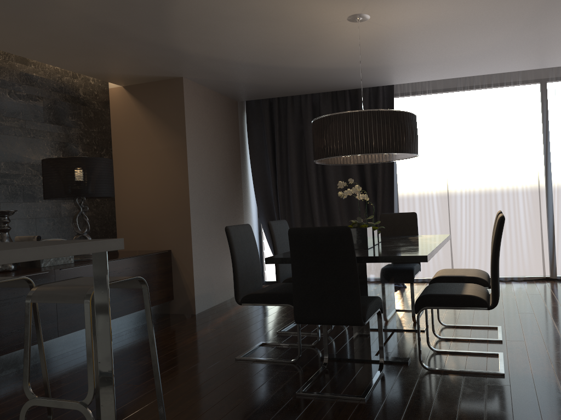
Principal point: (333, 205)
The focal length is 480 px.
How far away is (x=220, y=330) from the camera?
435 centimetres

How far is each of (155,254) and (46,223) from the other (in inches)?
40.1

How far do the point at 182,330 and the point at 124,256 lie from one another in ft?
3.09

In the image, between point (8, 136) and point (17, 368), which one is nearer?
point (17, 368)

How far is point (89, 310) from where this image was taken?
193 centimetres

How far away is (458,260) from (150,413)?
4.41 metres

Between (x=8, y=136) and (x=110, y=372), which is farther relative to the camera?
(x=8, y=136)

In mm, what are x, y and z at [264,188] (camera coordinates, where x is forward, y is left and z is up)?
(6640, 945, 225)

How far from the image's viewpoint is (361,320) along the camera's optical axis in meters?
2.65

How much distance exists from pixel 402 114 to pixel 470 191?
3024 millimetres

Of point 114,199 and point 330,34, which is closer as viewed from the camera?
point 330,34

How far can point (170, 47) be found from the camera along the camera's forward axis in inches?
163

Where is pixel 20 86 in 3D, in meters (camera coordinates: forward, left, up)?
(4.34, 2.82, 1.08)

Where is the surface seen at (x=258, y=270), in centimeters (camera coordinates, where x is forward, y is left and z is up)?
(377, 58, -52)

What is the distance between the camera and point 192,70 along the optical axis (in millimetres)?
4832

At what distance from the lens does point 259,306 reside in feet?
17.4

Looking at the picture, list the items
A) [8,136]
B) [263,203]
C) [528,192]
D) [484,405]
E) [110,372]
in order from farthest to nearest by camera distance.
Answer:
1. [263,203]
2. [528,192]
3. [8,136]
4. [484,405]
5. [110,372]

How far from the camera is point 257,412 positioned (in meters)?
2.56

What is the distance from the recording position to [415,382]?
286 centimetres

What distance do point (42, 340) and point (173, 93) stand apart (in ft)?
10.5

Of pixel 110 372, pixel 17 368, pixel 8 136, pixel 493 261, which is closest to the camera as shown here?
pixel 110 372

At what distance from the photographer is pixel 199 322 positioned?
15.3 feet

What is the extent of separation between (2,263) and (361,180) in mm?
5133
